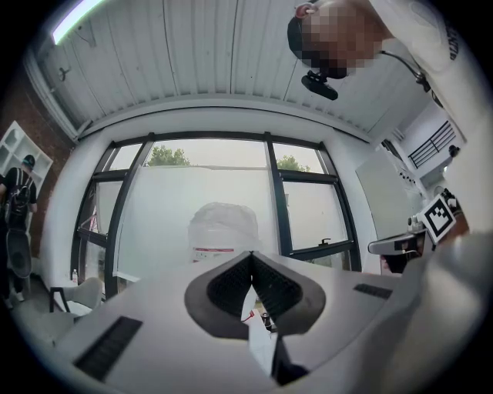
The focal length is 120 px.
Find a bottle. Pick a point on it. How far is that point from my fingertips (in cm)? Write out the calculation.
Where the fingertips would meet: at (256, 248), depth ~ 11.0 cm
Bottle: at (223, 231), depth ~ 35.0 cm
Ahead = object depth - fingertip depth = 35.0 - 11.0 = 24.0 cm
Right of the fingertips ~ -8.7 cm
Down from the fingertips ~ 5.9 cm
Total distance = sqrt(ahead**2 + right**2 + down**2) = sqrt(24.0**2 + (-8.7)**2 + 5.9**2) = 26.2 cm
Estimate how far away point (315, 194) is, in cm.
120.2
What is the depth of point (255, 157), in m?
1.34
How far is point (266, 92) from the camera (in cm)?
115.4
